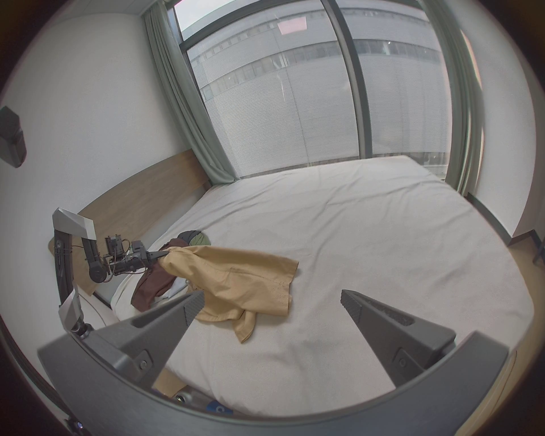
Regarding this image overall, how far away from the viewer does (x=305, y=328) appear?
0.300 m

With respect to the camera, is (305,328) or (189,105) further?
(189,105)

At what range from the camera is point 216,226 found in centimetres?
82.0

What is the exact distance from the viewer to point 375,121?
917 millimetres

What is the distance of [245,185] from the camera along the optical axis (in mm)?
1274

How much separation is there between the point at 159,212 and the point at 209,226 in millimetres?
537

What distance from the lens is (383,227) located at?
1.540ft

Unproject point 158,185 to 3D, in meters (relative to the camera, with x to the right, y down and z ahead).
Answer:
(-0.921, -0.270, 0.996)

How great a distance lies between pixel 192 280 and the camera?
413 mm

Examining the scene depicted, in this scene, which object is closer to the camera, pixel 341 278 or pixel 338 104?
pixel 341 278

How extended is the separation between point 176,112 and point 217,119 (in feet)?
1.351

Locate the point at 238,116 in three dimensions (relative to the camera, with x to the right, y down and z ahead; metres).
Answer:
(-0.330, -0.998, 1.246)

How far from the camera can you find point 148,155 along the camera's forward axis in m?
0.933

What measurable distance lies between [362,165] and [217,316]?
1.268m

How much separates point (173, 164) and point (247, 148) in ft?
2.417

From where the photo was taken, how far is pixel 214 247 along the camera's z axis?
0.477 metres

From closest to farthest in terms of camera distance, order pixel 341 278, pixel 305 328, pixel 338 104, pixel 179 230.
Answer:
pixel 305 328 → pixel 341 278 → pixel 179 230 → pixel 338 104

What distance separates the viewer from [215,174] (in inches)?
55.46

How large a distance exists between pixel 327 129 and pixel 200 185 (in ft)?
4.488

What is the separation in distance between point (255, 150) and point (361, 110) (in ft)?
3.400

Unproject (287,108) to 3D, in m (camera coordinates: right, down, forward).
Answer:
(0.136, -0.986, 1.134)

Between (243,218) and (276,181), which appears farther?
(276,181)

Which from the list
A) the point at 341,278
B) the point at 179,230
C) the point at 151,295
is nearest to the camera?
the point at 341,278
